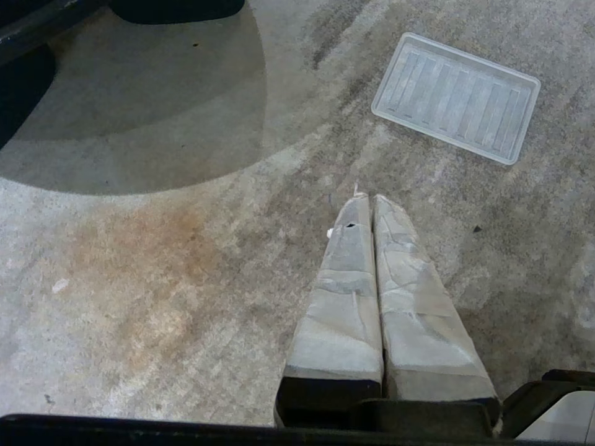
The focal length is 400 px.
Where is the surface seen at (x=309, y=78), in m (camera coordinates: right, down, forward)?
(0.024, -0.265, 0.737)

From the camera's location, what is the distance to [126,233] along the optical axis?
68.8 cm

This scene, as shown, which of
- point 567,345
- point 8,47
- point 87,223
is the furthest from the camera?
point 87,223

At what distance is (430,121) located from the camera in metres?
0.696

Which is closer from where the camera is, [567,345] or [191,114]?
[567,345]

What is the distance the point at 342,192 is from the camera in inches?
26.48

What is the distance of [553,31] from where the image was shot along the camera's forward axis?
72.9 cm

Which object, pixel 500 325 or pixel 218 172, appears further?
pixel 218 172

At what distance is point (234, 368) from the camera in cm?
61.9

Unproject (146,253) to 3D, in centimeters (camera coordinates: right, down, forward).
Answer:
(-24.5, 5.1, 67.6)

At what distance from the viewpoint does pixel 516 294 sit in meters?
0.612

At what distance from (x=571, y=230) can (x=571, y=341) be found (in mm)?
182

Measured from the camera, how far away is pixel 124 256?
678 mm

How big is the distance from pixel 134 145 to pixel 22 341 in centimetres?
35.8

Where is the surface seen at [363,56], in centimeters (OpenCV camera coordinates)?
(12.4, -31.2, 74.1)

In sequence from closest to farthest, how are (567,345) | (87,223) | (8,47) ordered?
(8,47), (567,345), (87,223)

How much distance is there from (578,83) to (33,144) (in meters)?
0.991

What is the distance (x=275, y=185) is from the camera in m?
0.689

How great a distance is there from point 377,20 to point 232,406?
72.8 cm

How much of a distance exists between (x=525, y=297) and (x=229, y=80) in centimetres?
63.5

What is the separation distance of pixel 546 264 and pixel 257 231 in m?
0.480

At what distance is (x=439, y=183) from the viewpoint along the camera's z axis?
0.668 m

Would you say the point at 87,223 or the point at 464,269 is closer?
the point at 464,269
